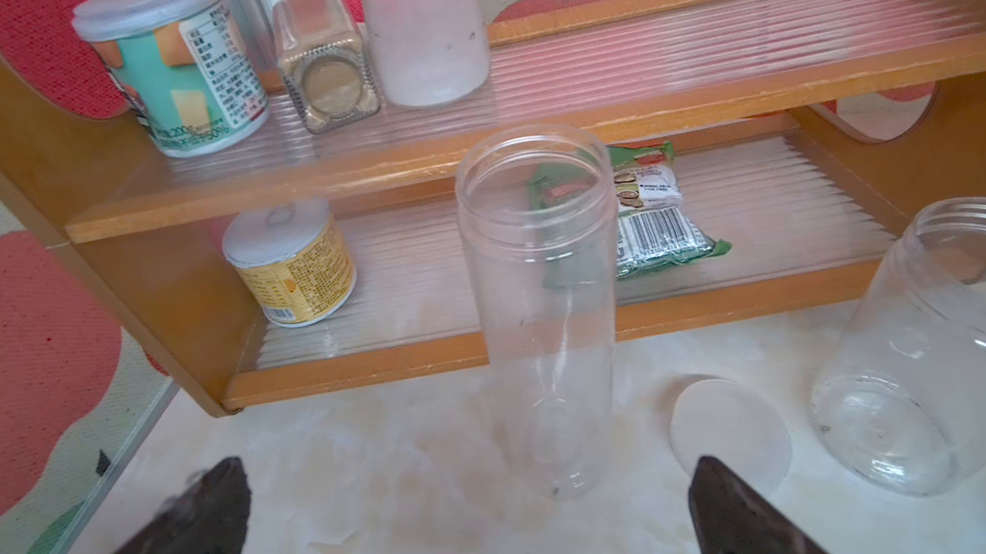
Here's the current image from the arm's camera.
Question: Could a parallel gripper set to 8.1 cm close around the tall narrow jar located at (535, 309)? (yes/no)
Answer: yes

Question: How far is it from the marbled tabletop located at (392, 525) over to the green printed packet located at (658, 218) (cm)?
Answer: ~23.7 cm

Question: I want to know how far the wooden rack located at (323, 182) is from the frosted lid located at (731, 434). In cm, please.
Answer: ~24.4 cm

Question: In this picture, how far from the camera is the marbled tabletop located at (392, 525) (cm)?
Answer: ~23.9 cm

